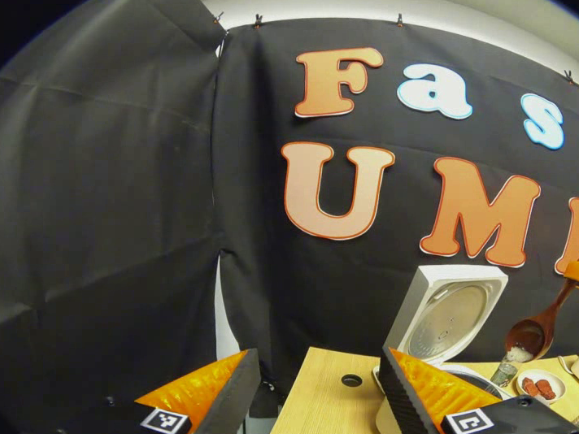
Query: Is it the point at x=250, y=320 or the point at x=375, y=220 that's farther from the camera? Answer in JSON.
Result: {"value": "point at x=250, y=320"}
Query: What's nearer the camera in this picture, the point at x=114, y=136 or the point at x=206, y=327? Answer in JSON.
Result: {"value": "point at x=114, y=136"}
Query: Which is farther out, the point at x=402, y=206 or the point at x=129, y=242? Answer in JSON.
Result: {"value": "point at x=402, y=206"}
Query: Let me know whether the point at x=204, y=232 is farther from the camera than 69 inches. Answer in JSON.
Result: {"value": false}
